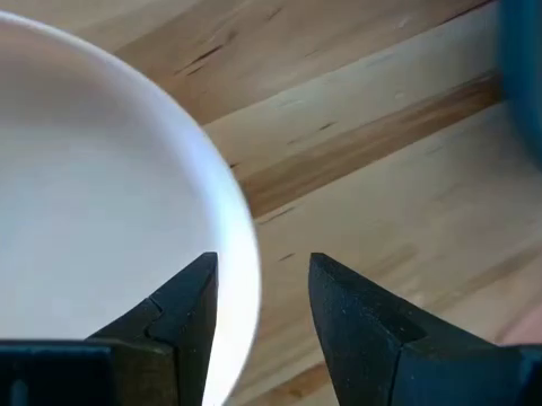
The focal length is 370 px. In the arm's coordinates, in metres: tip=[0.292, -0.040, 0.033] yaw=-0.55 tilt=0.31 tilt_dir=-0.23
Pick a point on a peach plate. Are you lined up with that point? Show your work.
Peach plate: at (19, 214)
Going straight down, the gripper lands at: (234, 232)
Error right in the picture ≈ -0.076 m
Error up in the picture ≈ 0.011 m
Picture right, in the arm's axes = (cos(yaw), sin(yaw)) = (cos(-0.55), sin(-0.55)) = (0.853, -0.523)
Picture up, in the arm's axes = (-sin(yaw), cos(yaw)) = (0.523, 0.853)
Move = error right × picture right + error up × picture up = -0.076 × (0.853, -0.523) + 0.011 × (0.523, 0.853) = (-0.059, 0.049) m
Goal = tip + move = (0.292, -0.040) + (-0.059, 0.049) = (0.233, 0.009) m
Length of the move = √((-0.059)² + 0.049²) = 0.077 m
Lined up (within 0.02 m)? 0.077 ≥ 0.02, so no
